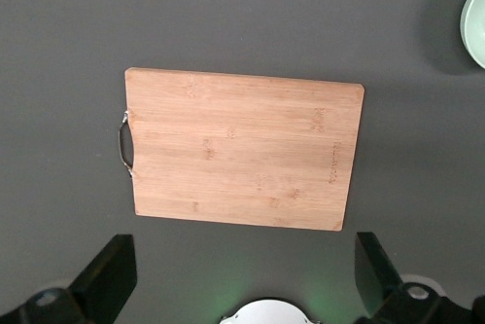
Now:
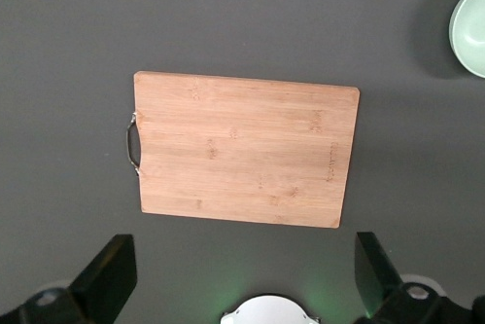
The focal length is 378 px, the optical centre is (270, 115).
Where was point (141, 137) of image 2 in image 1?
[134, 137]
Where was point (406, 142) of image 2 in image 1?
[413, 141]
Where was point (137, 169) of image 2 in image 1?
[130, 170]
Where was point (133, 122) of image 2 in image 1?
[125, 121]
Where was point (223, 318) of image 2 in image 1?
[221, 322]
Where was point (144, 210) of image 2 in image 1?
[138, 213]
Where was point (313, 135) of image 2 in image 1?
[315, 135]
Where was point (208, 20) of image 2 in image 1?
[203, 13]
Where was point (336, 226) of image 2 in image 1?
[339, 229]
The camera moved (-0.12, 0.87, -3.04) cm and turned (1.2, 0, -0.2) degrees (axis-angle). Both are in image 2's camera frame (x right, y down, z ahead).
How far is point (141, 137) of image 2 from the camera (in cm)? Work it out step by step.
In image 1: (134, 137)
Lens distortion: small
Corrected for the turn = (134, 137) rotated by (-1.2, 0, 0.2) degrees = (134, 144)
Disparity in x = 134 - 141 = -7 px, too small to triangulate
Depth by eye ~ 58.4 cm
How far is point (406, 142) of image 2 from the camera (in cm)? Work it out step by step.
In image 1: (413, 141)
Lens distortion: small
Corrected for the turn = (413, 141) rotated by (-1.2, 0, 0.2) degrees = (413, 149)
Disparity in x = 413 - 406 = 7 px, too small to triangulate
Depth by eye ~ 58.2 cm
